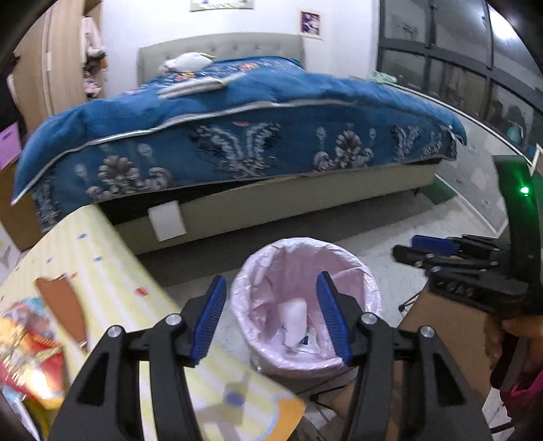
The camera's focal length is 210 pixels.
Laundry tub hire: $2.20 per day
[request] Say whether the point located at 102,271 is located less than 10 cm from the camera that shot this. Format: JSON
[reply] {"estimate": false}
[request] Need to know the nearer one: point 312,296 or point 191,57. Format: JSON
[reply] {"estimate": "point 312,296"}
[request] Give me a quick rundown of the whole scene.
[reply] It's a bedroom with a bed under a blue patterned cover and a round pale tub on the floor in front of it. A light surface with a floral pattern runs along the left, with some colourful items on it. Black gripper jaws show at the bottom, and another black gripper-like device comes in from the right.
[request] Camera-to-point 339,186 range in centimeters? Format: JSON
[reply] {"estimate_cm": 69.0}
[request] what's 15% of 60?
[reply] 9
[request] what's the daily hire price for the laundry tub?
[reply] $2.20 per day
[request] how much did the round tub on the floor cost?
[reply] I can't tell its price from the photo.
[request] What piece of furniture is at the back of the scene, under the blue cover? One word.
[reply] Bed
